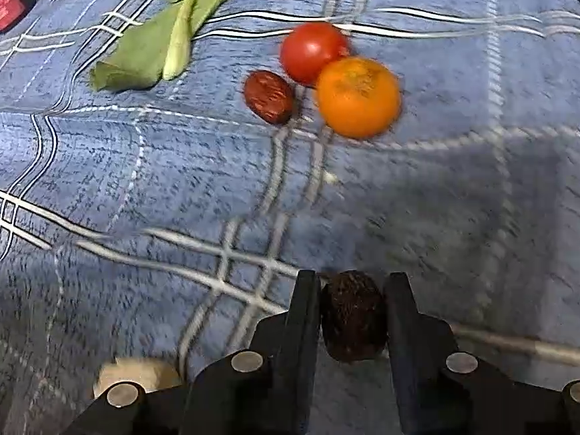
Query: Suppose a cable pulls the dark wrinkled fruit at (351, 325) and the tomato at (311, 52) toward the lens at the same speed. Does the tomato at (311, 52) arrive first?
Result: no
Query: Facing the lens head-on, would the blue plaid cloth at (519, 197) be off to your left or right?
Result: left
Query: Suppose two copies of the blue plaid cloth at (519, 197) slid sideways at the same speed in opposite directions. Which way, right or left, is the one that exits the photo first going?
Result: right
